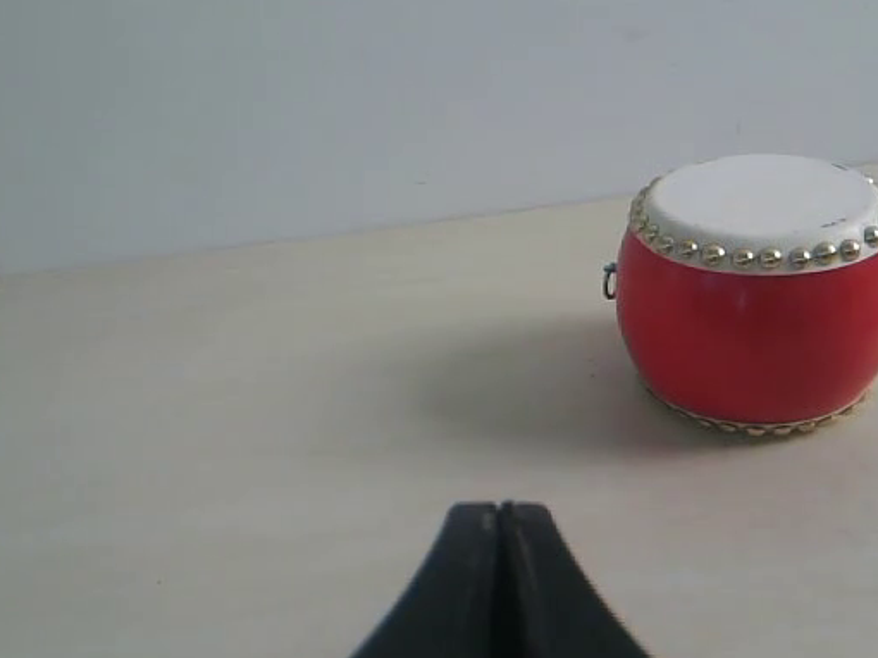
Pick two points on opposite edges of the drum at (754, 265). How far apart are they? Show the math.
Physical size ~ 14.4 cm
Edges: (727, 157), (797, 431)
Size in pixels = sqrt((797 - 727)**2 + (431 - 157)**2) = 283 px
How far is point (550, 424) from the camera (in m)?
0.445
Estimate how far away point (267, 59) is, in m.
0.610
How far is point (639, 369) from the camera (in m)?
0.439
